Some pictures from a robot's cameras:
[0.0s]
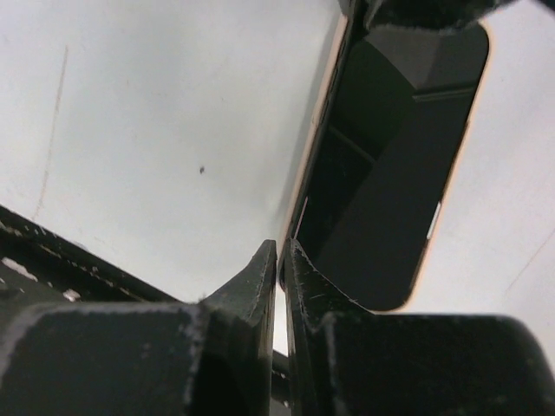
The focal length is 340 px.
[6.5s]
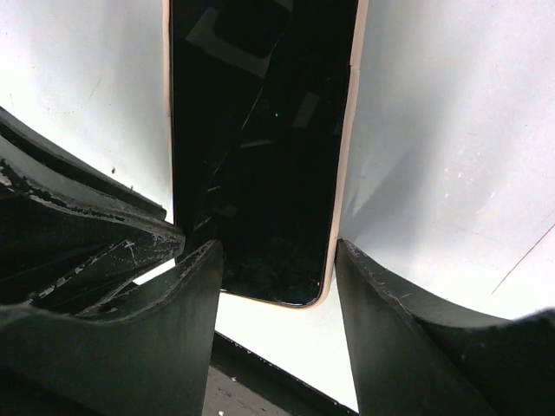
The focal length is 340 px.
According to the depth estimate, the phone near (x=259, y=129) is 0.140 meters from the camera.
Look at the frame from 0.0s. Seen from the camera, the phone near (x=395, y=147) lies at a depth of 0.166 meters.
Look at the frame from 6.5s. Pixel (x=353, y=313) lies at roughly 0.113 meters from the camera.
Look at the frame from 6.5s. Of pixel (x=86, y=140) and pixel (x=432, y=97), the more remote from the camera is pixel (x=86, y=140).
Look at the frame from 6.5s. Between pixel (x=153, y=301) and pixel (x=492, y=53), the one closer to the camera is pixel (x=153, y=301).
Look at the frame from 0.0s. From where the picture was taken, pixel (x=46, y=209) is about 0.151 meters away.
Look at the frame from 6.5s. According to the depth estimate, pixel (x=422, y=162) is 0.134 meters from the camera.
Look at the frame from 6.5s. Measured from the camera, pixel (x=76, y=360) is 0.050 meters away.
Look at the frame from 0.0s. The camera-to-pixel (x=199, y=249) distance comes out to 0.167 meters.
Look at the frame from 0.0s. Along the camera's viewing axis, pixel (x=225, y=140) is 0.160 meters out.
